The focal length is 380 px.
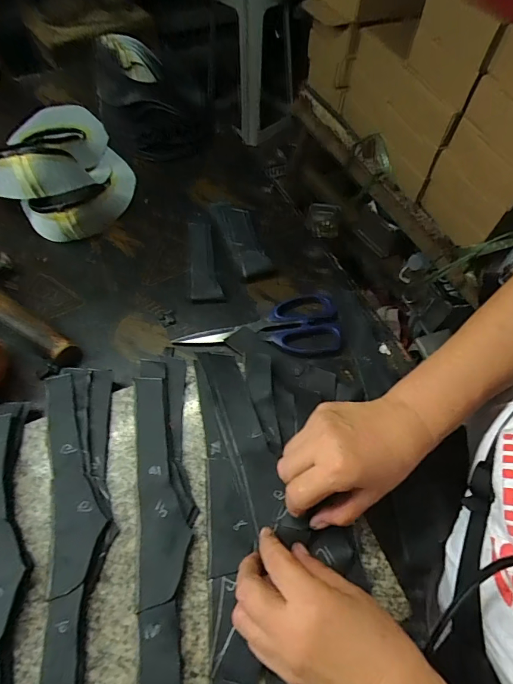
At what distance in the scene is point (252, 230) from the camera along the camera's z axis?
519 millimetres

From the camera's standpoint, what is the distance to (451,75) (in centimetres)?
83.4

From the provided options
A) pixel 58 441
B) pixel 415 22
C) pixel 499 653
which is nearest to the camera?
pixel 499 653

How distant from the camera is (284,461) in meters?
0.312

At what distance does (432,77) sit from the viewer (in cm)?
85.1

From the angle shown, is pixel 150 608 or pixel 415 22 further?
pixel 415 22

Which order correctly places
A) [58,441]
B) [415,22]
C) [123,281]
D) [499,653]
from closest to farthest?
[499,653]
[58,441]
[123,281]
[415,22]

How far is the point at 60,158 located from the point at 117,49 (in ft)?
1.128

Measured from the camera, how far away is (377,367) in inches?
16.43

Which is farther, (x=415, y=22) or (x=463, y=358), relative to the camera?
(x=415, y=22)

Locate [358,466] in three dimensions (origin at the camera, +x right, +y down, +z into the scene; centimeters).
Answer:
(7.3, 8.9, 27.3)

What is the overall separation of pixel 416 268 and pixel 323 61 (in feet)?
2.071

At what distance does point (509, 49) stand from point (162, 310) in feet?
2.352

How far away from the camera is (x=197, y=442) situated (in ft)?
1.192

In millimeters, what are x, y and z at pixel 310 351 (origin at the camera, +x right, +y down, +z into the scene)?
(61, 11, 429)

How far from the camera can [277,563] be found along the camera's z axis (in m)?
0.267

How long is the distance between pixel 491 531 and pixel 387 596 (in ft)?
0.317

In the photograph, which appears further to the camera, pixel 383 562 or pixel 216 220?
pixel 216 220

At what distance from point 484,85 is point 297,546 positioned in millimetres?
825

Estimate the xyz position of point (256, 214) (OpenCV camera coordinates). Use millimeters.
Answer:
(0, -182, 542)

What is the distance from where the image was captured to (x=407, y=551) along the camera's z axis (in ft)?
1.073

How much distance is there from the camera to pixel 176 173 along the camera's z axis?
60.3 cm

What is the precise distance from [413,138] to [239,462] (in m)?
0.963
